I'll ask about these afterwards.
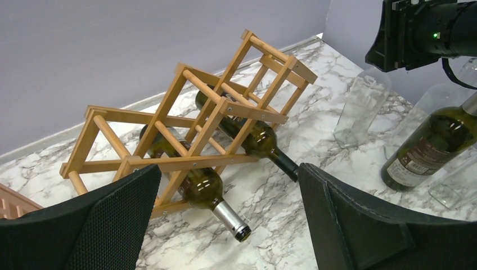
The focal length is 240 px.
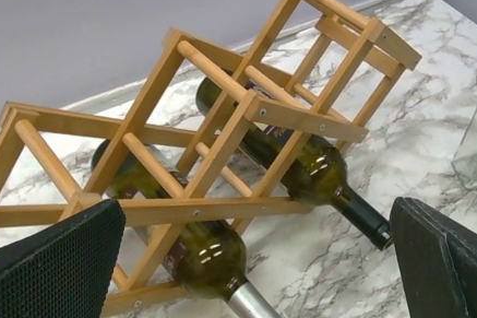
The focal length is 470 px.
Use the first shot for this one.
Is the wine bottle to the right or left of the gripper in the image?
right
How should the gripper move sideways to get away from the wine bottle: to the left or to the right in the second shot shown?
left
